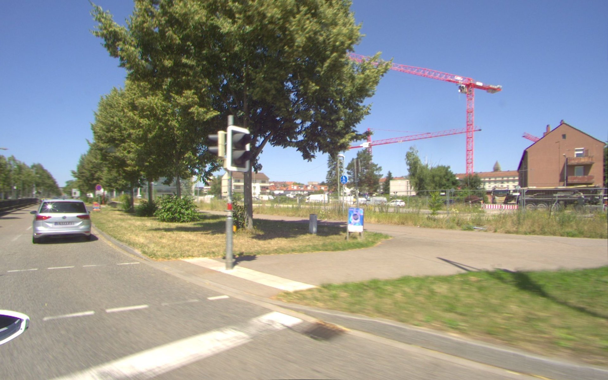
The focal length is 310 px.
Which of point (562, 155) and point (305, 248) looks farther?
point (562, 155)

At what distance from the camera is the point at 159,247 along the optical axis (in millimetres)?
9909

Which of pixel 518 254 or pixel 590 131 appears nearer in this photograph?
pixel 518 254

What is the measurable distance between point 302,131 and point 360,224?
280 inches

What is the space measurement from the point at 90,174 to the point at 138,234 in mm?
70032

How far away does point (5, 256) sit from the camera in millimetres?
8748

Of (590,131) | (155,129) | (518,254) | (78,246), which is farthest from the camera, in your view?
(590,131)

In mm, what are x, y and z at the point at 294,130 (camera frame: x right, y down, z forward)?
(-483, -3020, 15047)

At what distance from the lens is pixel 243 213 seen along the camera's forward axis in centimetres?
1411

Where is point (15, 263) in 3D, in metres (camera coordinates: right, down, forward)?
(-7.17, 1.63, 7.71)

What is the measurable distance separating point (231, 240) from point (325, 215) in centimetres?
1221

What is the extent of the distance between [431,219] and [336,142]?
954cm

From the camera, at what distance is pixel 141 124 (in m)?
19.9

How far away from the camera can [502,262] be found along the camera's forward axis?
8.05 metres

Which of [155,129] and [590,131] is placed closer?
[155,129]

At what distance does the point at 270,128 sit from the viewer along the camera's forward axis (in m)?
13.5

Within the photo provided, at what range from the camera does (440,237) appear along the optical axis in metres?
12.5

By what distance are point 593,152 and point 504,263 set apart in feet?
183

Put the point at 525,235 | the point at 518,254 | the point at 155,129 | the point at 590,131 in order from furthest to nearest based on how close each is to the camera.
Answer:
the point at 590,131 > the point at 155,129 > the point at 525,235 > the point at 518,254

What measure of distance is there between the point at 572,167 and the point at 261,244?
2278 inches

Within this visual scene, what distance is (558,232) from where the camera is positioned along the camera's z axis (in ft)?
41.2

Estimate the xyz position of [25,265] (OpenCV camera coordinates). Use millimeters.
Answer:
(-6883, 1651, 7674)

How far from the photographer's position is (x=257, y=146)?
14.0 m
